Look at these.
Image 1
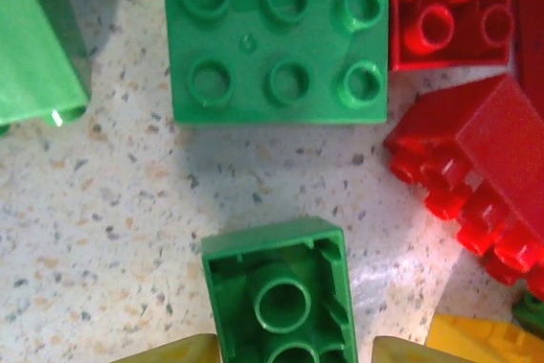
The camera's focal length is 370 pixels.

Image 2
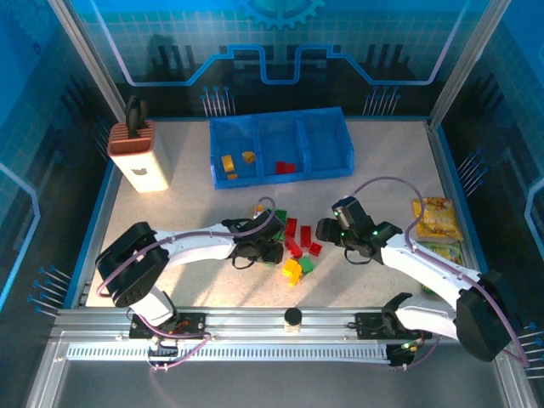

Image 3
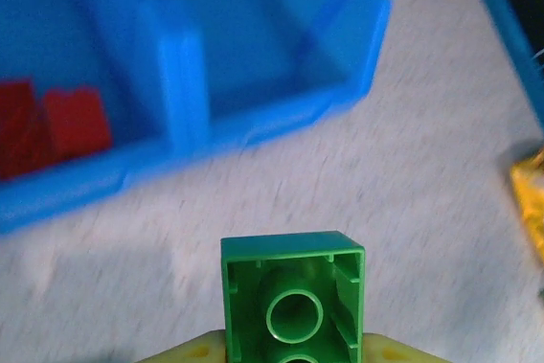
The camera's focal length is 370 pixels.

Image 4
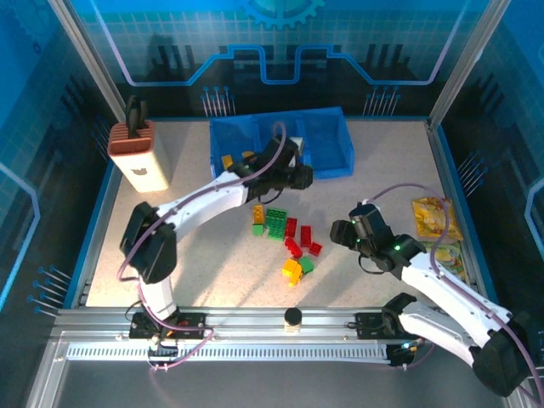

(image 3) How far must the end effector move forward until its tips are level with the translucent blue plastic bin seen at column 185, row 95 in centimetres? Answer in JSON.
{"answer_cm": 13.6}
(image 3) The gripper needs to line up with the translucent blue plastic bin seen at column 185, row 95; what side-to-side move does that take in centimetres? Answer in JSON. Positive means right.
{"right_cm": -5.9}
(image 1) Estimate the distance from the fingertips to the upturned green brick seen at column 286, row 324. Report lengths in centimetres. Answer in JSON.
{"answer_cm": 1.5}
